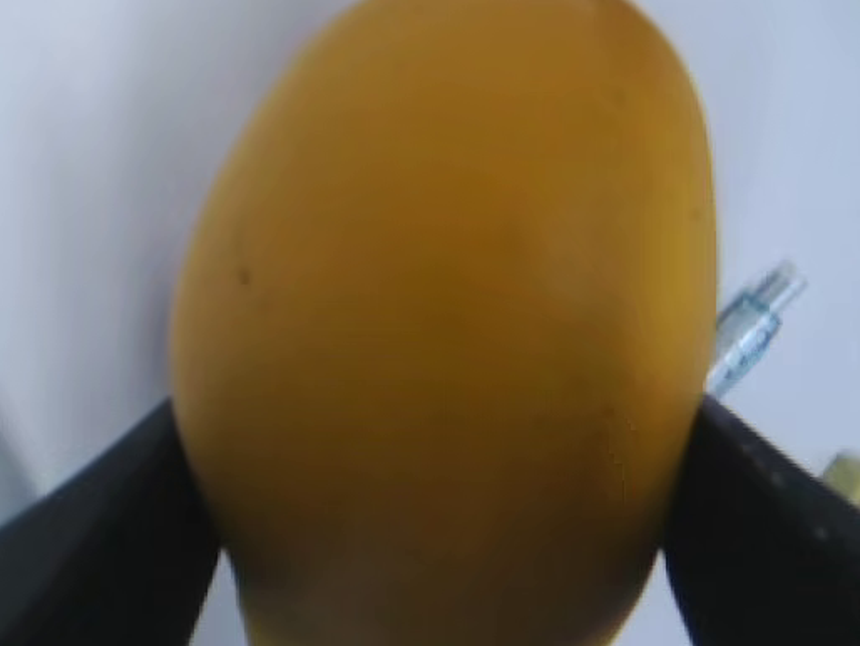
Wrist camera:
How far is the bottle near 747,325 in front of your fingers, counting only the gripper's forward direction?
82 mm from the fingertips.
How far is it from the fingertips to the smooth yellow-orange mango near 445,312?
My estimate: 50 mm.
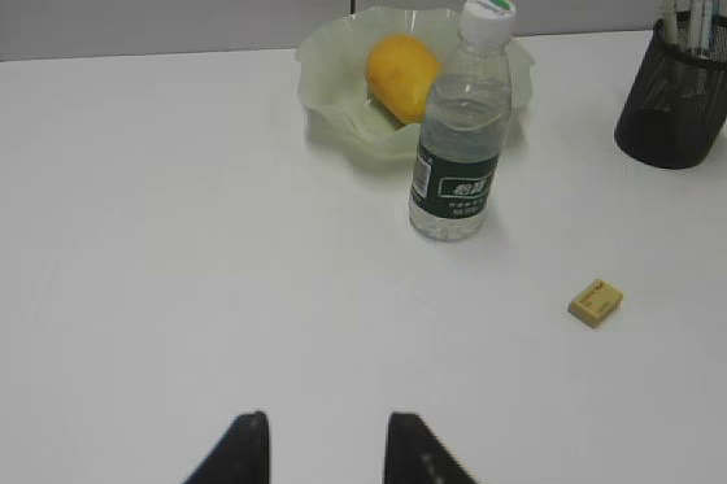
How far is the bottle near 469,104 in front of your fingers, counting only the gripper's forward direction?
330 mm from the fingertips.
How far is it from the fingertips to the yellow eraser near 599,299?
My estimate: 375 mm.
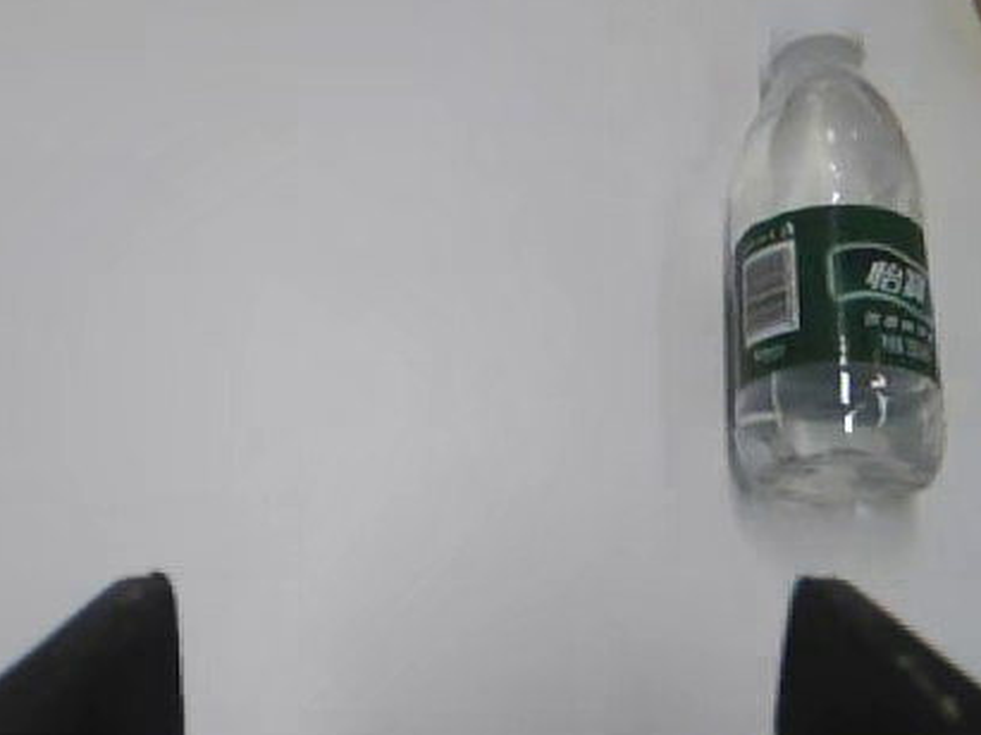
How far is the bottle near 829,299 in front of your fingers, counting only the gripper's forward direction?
232 mm from the fingertips.
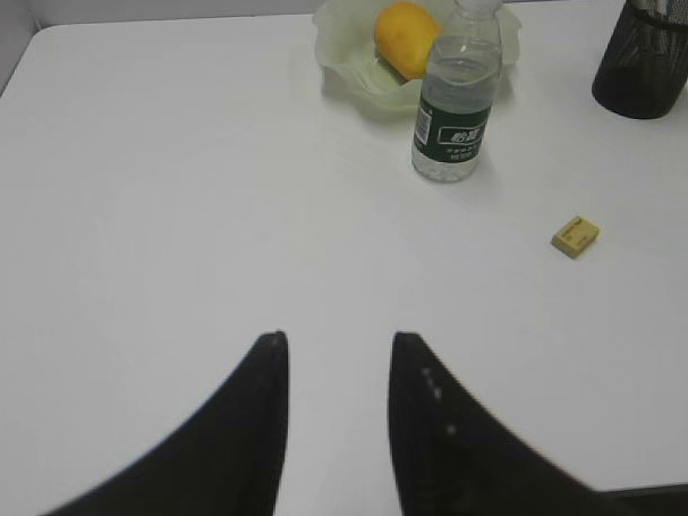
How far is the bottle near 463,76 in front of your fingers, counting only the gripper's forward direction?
330 mm from the fingertips.
